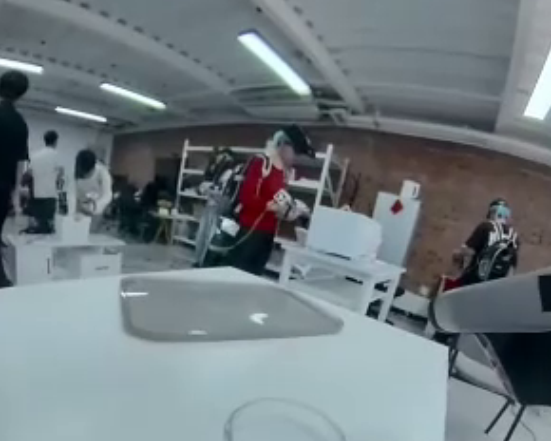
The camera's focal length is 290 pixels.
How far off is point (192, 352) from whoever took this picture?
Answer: The camera is 31.1 centimetres from point (192, 352).
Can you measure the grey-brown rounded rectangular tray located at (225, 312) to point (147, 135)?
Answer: ~703.0 centimetres
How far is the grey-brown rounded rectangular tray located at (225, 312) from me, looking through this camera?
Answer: Its depth is about 45.3 centimetres.
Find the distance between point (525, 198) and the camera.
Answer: 307.1 centimetres, roughly.
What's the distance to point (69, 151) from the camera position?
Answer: 580.1 centimetres or so.
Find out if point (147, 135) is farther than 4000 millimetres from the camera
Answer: Yes
